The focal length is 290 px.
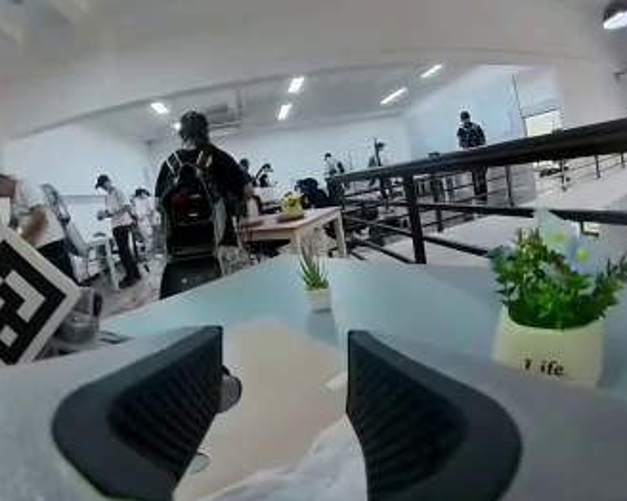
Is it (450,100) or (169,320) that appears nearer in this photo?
(169,320)

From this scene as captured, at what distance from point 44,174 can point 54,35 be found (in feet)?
6.069

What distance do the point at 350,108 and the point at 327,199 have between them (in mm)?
2852

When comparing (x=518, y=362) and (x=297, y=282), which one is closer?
(x=518, y=362)

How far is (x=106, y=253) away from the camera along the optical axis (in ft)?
12.060

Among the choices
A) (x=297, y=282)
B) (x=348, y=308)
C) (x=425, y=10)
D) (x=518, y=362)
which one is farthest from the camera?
(x=425, y=10)

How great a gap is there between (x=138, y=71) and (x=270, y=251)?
2.350 meters

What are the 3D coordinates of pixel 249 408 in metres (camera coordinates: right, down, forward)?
(-0.075, 0.198, 0.344)

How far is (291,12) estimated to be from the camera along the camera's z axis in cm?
242.8

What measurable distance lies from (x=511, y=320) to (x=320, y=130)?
521.3 centimetres

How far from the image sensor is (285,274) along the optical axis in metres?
0.840

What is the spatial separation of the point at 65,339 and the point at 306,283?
0.463 meters

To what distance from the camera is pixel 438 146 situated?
195.17 inches

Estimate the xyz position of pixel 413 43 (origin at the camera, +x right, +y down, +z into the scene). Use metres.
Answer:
(1.235, -2.345, 2.742)

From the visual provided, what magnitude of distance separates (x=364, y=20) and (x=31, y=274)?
3.638m

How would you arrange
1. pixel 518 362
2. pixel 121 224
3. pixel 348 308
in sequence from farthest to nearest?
1. pixel 121 224
2. pixel 348 308
3. pixel 518 362

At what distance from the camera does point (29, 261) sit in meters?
0.120

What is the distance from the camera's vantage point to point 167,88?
2367 millimetres

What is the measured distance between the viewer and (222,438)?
0.973 feet

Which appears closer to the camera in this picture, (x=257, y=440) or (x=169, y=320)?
(x=257, y=440)

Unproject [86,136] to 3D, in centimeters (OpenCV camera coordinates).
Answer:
(-387.3, -179.9, 380.2)

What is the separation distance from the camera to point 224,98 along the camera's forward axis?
4.203 m

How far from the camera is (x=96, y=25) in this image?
205.4 cm
